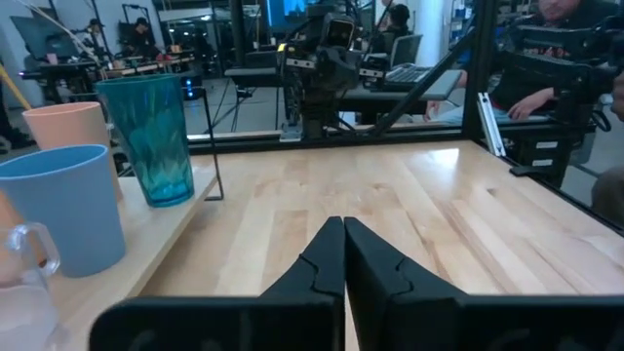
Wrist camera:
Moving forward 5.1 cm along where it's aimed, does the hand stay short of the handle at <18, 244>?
yes

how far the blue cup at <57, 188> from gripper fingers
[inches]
about 9.8 in

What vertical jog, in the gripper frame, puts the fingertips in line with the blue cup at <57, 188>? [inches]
down by 1.4 in

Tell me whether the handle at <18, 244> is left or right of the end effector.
left

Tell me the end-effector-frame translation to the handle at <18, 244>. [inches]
left by 8.3 in, then down by 2.3 in, then forward by 3.4 in

